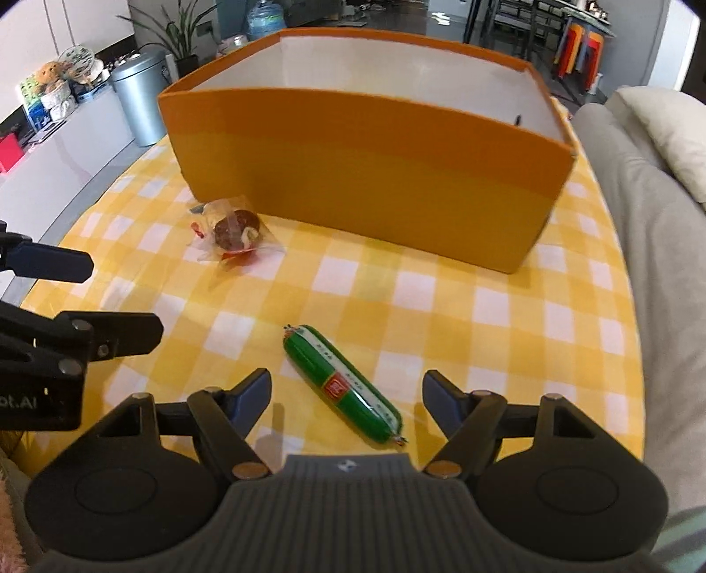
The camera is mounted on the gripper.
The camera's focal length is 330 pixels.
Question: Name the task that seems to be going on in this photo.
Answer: Picking up packaged food

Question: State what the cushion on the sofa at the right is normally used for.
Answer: It is normally used to make sitting or leaning on the sofa more comfortable.

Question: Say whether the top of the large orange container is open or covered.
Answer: The top of the orange container is open.

Question: Which is nearer to us in this shot, the green sausage stick located at (344,384) or the spot at (246,420)?
Answer: The spot at (246,420).

Question: How far away from the viewer does the spot at (533,123) sit? (in inches)
Answer: 9.1 inches.

